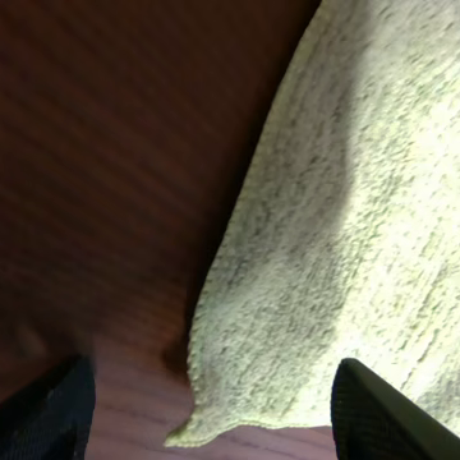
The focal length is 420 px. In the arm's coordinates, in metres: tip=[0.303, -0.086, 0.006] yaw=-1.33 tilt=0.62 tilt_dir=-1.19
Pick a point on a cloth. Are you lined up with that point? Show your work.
Cloth: pixel (421, 235)
Where the gripper would land, going straight down: (165, 336)
Gap right in the picture ≈ 0.107 m
Gap up in the picture ≈ 0.008 m
Picture right, in the arm's axes = (cos(yaw), sin(yaw)) = (cos(-1.33), sin(-1.33)) = (0.238, -0.971)
Picture up, in the arm's axes = (-sin(yaw), cos(yaw)) = (0.971, 0.238)
Move = gap right · picture right + gap up · picture up = 0.107 · (0.238, -0.971) + 0.008 · (0.971, 0.238) = (0.033, -0.102) m
Goal = tip + move = (0.303, -0.086) + (0.033, -0.102) = (0.336, -0.188) m
Length of the move = √(0.033² + (-0.102)²) = 0.107 m
Lined up (within 0.02 m)? 0.107 ≥ 0.02, so no
